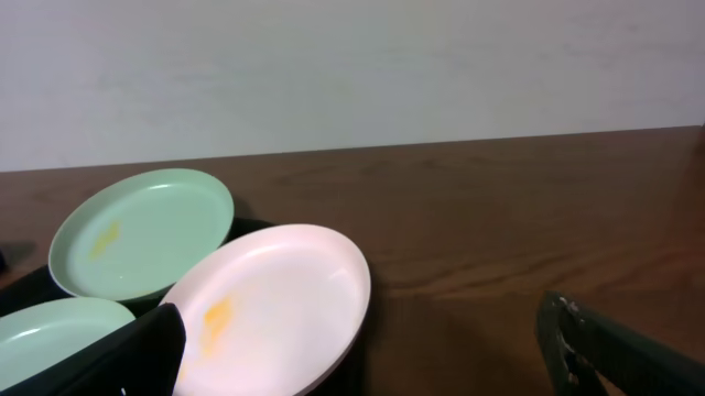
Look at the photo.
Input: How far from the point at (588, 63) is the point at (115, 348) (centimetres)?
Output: ~65.6 cm
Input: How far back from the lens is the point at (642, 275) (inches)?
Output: ~12.6 in
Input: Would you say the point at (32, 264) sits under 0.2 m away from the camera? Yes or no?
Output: No
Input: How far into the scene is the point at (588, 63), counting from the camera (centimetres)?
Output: ~53.1 cm
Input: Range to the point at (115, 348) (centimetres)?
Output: ~7.1 cm
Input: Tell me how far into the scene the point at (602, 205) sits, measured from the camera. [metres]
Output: ~0.418 m
